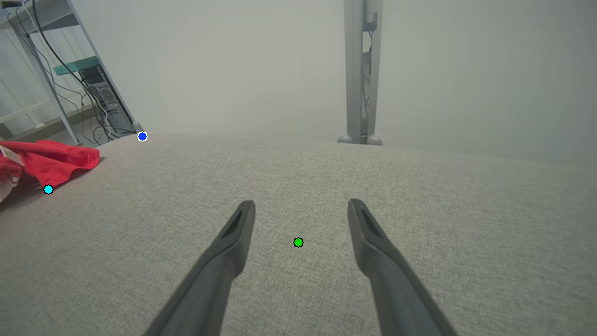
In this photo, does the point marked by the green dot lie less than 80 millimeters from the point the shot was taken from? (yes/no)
No.
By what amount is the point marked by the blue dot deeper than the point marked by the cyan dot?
184 millimeters.
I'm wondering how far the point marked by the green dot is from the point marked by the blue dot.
497 millimeters.
